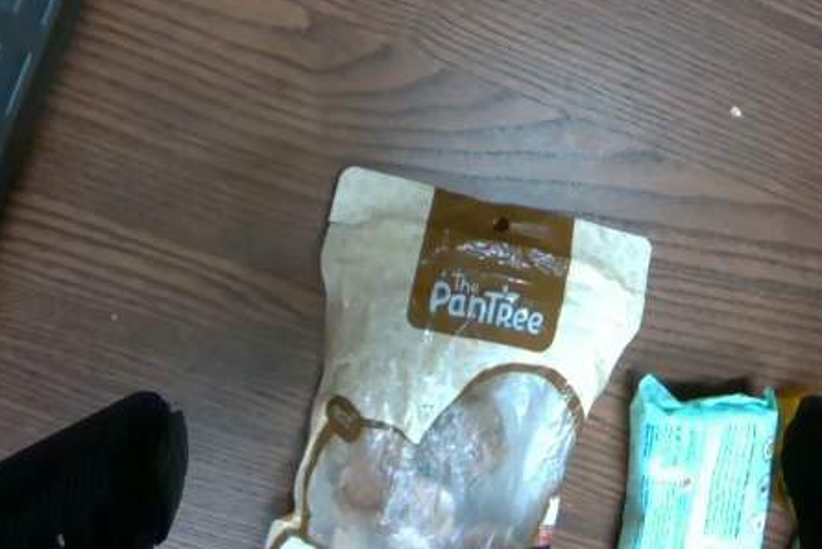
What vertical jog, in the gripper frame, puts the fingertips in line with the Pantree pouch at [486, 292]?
3.0 in down
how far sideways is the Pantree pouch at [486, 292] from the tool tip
0.4 in to the right
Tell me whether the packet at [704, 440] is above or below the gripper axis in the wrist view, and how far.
6.0 in down
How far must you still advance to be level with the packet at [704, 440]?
about 5.6 in
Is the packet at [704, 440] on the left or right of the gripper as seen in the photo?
right
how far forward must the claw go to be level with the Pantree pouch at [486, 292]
about 6.2 in
